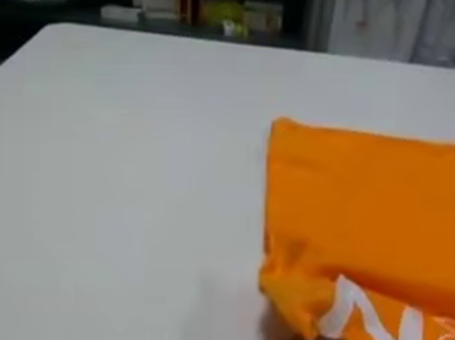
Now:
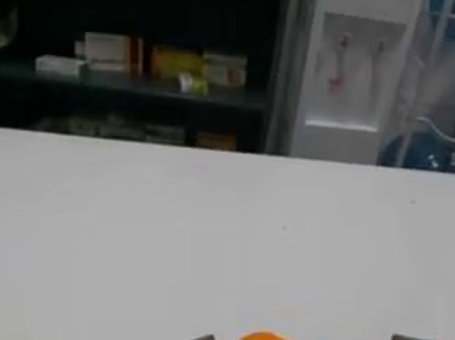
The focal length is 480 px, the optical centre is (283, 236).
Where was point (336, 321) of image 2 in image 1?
[327, 124]
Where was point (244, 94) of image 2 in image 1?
[280, 38]
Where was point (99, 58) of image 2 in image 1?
[153, 7]
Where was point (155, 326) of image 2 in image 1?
[225, 118]
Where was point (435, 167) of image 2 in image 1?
hidden
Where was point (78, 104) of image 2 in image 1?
hidden
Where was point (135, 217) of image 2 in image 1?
[208, 76]
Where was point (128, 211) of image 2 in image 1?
[204, 73]
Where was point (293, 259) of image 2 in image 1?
[304, 99]
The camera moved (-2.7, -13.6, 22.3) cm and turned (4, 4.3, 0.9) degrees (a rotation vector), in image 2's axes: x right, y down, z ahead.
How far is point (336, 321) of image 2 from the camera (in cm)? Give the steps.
In image 1: (327, 124)
Lens distortion: small
Without the rotation = (327, 124) rotated by (-4, -4.3, -0.9) degrees = (289, 159)
Parallax in y = 159 − 321 = -162 px
Pixels from centre = 159 − 236 = -77 px
Depth = (focal length × move down − pixels from centre × move ahead) ÷ parallax = (480 × (-13.6) − (-77) × 22.3) ÷ (-162) = (-6528 − (-1717.1)) ÷ (-162) = -4810.9 ÷ (-162) = 29.7 cm
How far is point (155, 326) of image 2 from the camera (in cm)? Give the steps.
In image 1: (225, 118)
Lens distortion: small
Without the rotation = (225, 118) rotated by (-4, -4.3, -0.9) degrees = (188, 153)
Parallax in y = 153 − 326 = -173 px
Pixels from centre = 153 − 236 = -83 px
Depth = (focal length × move down − pixels from centre × move ahead) ÷ parallax = (480 × (-13.6) − (-83) × 22.3) ÷ (-173) = (-6528 − (-1850.9)) ÷ (-173) = -4677.1 ÷ (-173) = 27.0 cm
